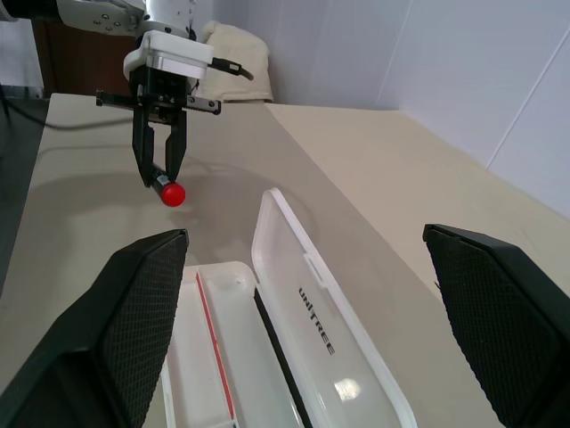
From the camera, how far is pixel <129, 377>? 6.4 centimeters
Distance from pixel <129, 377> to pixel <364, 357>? 14.6 centimeters
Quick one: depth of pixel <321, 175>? 54.9 centimeters
